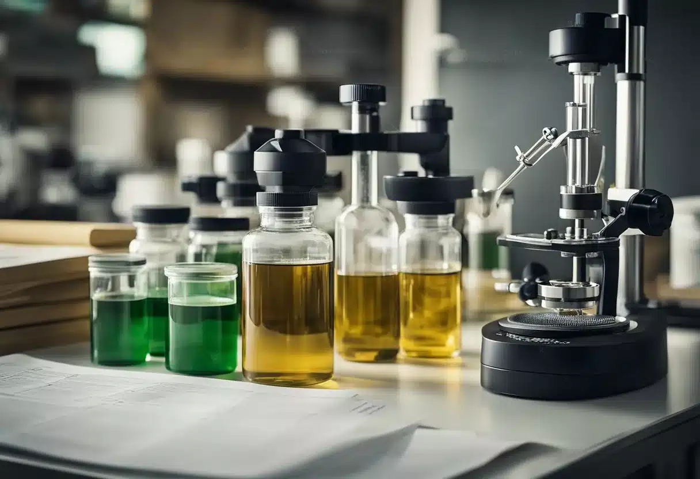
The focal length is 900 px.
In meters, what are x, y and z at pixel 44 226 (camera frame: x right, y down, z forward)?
(-0.50, -0.02, 1.47)

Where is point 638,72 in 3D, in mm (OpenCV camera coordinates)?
(366, -213, 1140)

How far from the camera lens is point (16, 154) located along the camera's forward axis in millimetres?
3625

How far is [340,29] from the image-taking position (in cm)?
347

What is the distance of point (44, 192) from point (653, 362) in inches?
121

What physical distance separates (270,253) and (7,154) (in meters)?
2.97

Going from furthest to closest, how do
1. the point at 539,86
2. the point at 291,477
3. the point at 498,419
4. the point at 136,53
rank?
the point at 136,53 > the point at 539,86 > the point at 498,419 > the point at 291,477

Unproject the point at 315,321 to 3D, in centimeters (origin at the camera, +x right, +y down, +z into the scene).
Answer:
(-4, 9, 99)

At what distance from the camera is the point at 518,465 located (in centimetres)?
72

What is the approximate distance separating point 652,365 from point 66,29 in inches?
122

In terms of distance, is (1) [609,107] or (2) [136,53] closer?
(1) [609,107]

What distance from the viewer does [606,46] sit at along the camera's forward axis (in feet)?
3.49

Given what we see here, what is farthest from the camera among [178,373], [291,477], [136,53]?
[136,53]

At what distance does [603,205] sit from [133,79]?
2.68 meters

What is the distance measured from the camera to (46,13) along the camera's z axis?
11.6ft

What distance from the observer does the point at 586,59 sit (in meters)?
1.04

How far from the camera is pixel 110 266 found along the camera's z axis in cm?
109

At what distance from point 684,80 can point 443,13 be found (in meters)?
0.73

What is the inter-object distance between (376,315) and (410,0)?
2102mm

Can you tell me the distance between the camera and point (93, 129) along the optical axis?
3.59 m

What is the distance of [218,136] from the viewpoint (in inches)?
141

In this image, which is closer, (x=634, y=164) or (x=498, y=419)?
(x=498, y=419)
